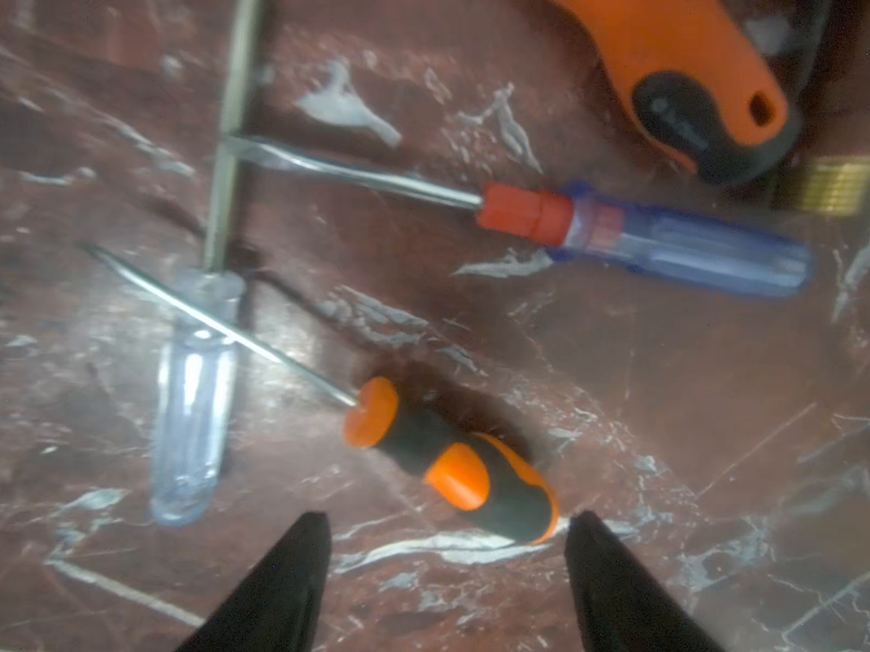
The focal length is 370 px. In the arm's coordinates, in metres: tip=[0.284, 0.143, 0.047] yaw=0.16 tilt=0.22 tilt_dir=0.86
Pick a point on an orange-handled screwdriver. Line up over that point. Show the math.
Orange-handled screwdriver: pixel (471, 467)
Going straight down, the gripper lands at: (439, 484)
Gap right in the image ≈ 0.010 m
Gap up in the image ≈ 0.004 m
Image right, in the arm's axes = (cos(yaw), sin(yaw)) = (cos(0.16), sin(0.16)) = (0.987, 0.159)
Image up, in the arm's axes = (-sin(yaw), cos(yaw)) = (-0.159, 0.987)
Move = gap right × image right + gap up × image up = 0.010 × (0.987, 0.159) + 0.004 × (-0.159, 0.987) = (0.009, 0.006) m
Goal = tip + move = (0.284, 0.143) + (0.009, 0.006) = (0.293, 0.149) m
Distance to move = √(0.009² + 0.006²) = 0.011 m
Lined up before moving (within 0.02 m)? 0.011 < 0.02, so yes
